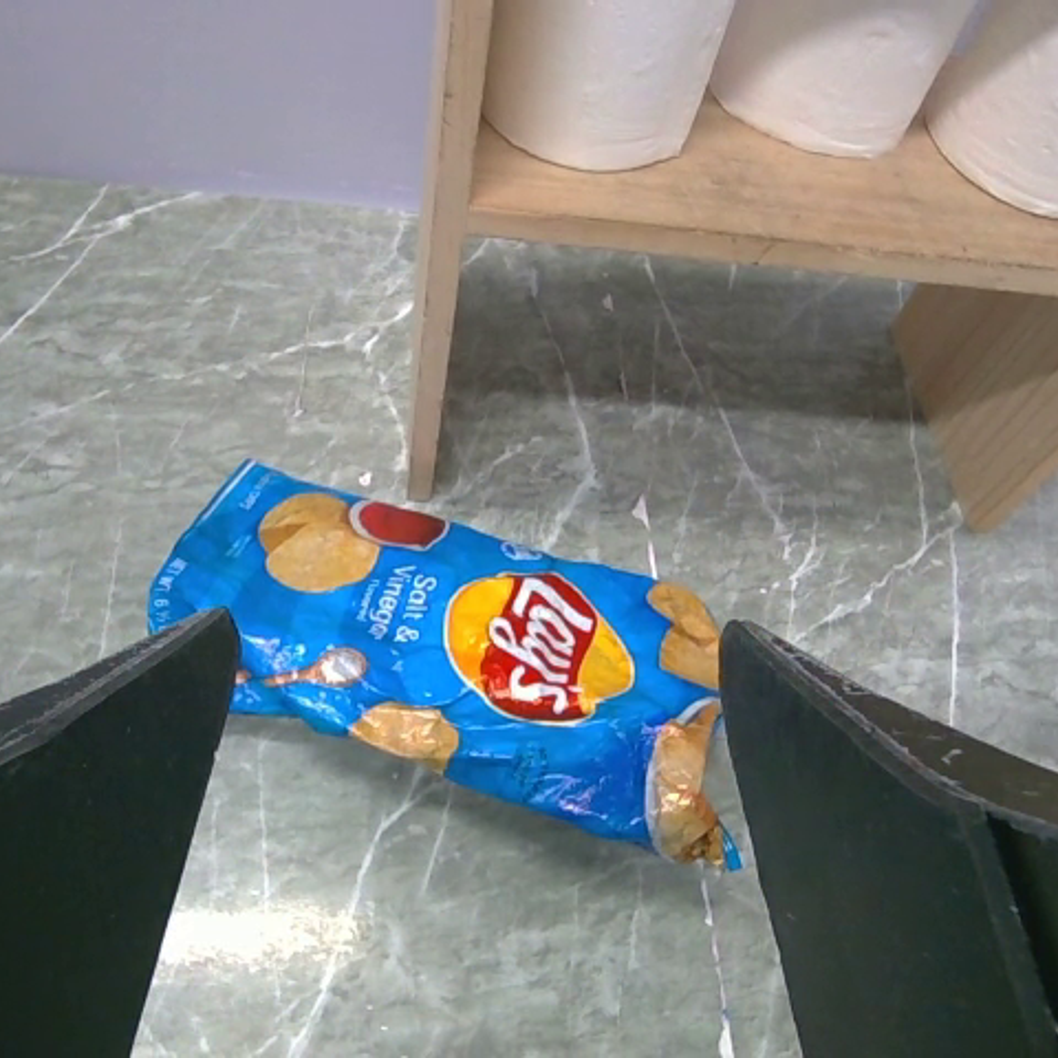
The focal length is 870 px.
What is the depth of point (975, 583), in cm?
56.6
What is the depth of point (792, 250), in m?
0.388
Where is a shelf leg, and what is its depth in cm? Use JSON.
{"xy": [1023, 375], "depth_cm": 54.6}
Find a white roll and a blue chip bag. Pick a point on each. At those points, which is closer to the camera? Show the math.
White roll: pixel (596, 82), depth ≈ 35.8 cm
Blue chip bag: pixel (547, 682), depth ≈ 40.3 cm
Compare the depths: 35.8 < 40.3
Closer: white roll
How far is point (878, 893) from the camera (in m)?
0.086
